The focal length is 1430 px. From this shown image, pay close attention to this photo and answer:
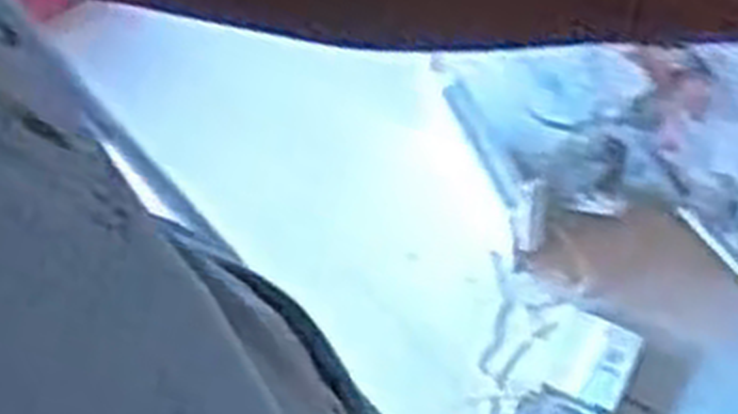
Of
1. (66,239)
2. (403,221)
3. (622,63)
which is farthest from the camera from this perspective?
(403,221)

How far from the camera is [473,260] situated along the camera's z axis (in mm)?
1473

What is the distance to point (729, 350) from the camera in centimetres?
143.2

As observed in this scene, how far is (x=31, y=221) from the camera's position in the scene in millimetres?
304

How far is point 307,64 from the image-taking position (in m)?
1.428

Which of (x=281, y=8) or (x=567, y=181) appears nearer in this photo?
(x=281, y=8)

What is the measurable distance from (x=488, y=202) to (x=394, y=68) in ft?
0.547

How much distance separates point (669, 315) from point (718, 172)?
0.202 meters

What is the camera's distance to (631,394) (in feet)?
4.720

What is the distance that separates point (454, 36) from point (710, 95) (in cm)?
79.4

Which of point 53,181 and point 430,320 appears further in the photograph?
point 430,320

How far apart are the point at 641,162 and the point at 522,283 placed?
175 millimetres

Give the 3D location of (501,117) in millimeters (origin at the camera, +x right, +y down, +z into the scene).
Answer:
(131, -88, 1413)

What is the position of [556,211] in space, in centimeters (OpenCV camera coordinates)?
(18.9, 0.4, 144.1)

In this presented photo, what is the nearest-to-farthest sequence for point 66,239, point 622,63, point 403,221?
point 66,239
point 622,63
point 403,221

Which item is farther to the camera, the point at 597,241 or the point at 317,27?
the point at 597,241

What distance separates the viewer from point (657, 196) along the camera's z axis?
1477 mm

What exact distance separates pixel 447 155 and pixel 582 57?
0.176 metres

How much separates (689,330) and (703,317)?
0.019 meters

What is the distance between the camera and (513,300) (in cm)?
147.4

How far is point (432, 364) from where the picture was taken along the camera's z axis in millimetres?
1465

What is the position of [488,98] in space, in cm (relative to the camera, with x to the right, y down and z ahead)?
(11.7, -10.6, 140.5)

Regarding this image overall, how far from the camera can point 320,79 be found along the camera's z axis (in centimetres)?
143.1
